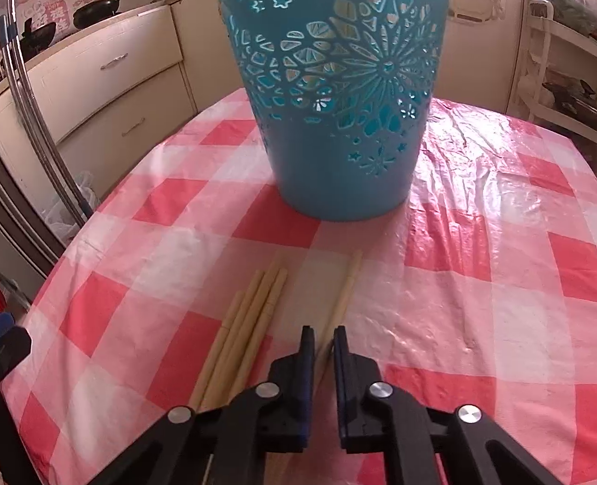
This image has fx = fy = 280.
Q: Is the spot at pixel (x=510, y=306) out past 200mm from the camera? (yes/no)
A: no
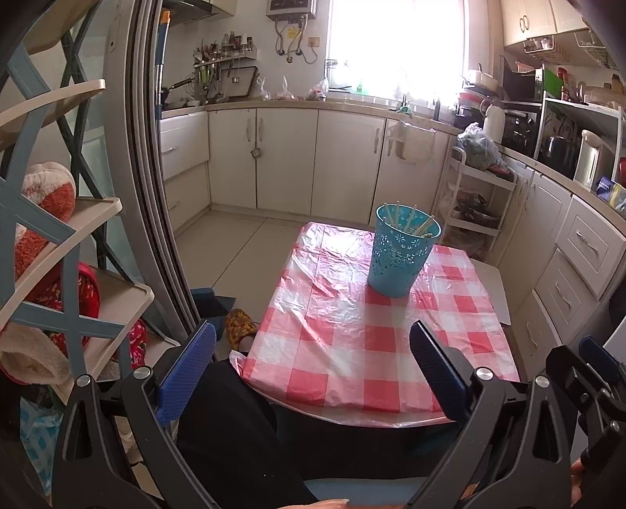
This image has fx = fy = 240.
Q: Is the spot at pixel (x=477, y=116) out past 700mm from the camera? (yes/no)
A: yes
